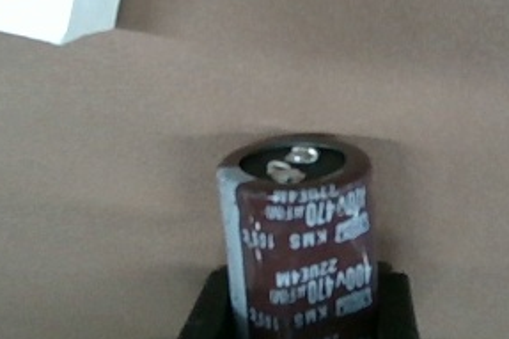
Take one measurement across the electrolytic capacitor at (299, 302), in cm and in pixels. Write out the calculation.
Real size ~ 2.8 cm
Edges: (234, 307), (377, 297)
Size in the image = sqrt((377 - 234)**2 + (307 - 297)**2) = 143 px
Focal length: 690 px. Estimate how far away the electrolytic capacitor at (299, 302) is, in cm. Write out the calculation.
Depth = focal length * real size / size in the image = 690 * 2.8 / 143 = 13.5 cm
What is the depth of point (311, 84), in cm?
14.7
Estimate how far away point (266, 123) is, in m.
0.15
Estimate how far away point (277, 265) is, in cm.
12.6
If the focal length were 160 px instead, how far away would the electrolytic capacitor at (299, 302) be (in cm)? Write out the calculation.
Depth = focal length * real size / size in the image = 160 * 2.8 / 143 = 3.1 cm
